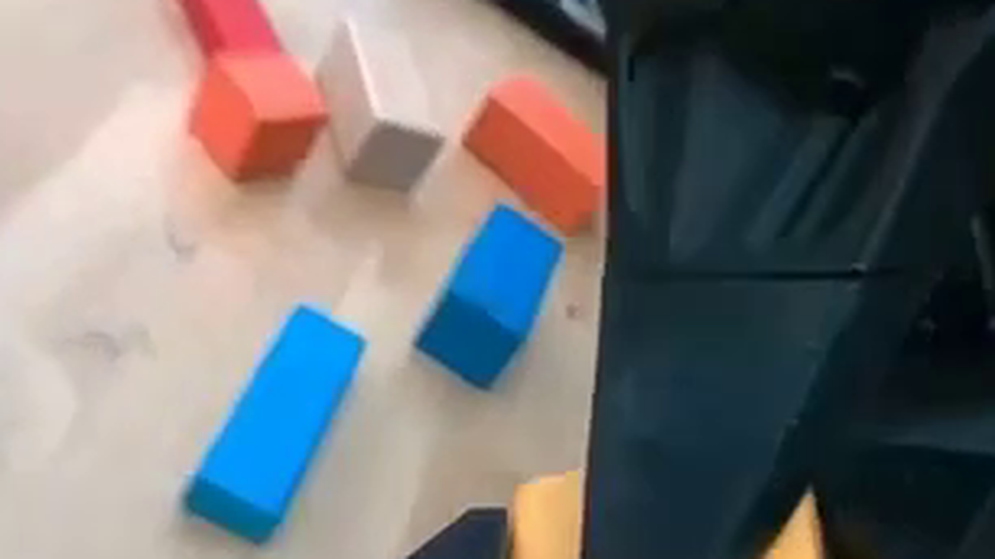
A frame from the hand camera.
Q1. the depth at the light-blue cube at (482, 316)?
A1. 35.0 centimetres

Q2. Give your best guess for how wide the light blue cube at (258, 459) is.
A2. 2.4 centimetres

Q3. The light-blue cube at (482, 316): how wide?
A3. 3.0 centimetres

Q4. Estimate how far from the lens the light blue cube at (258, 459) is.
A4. 28.2 centimetres

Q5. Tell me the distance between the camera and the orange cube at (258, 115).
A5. 34.4 centimetres

